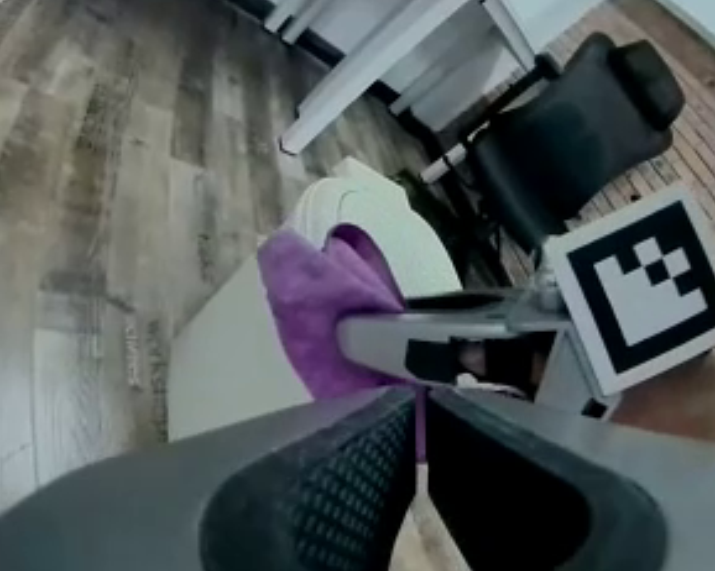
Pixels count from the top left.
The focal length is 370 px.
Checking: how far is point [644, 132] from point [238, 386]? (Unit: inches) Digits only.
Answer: 57.5
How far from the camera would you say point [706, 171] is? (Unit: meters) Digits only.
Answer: 1.012
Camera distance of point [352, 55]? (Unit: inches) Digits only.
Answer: 39.0
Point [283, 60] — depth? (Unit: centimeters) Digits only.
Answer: 126.0
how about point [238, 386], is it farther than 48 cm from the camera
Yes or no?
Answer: No
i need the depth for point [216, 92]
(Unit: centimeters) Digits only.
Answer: 90.4
